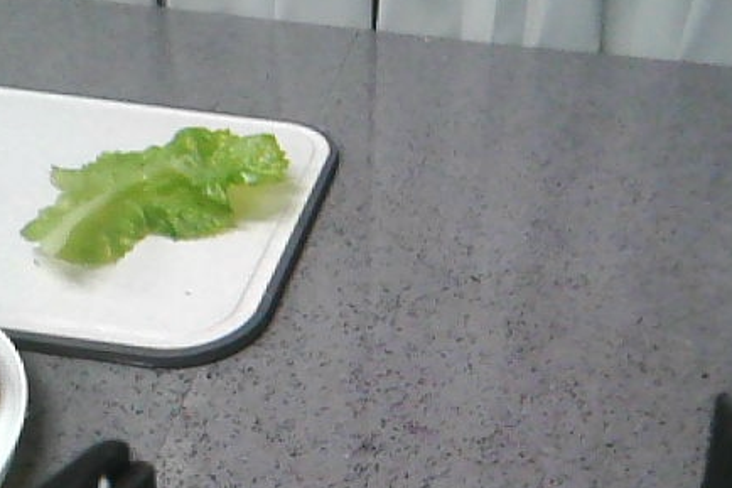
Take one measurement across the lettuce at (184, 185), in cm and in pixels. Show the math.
Actual size ≈ 14.7 cm
Endpoints: (23, 234), (285, 156)
Apparent size = sqrt((285 - 23)^2 + (234 - 156)^2) = 273 px
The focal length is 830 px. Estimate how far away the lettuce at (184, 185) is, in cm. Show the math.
Depth = focal length * actual size / apparent size = 830 * 14.7 / 273 = 44.7 cm
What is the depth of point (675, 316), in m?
0.436
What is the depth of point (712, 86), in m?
0.692
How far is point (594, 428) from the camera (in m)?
0.369
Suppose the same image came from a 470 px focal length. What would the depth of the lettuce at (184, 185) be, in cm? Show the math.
Depth = focal length * actual size / apparent size = 470 * 14.7 / 273 = 25.3 cm
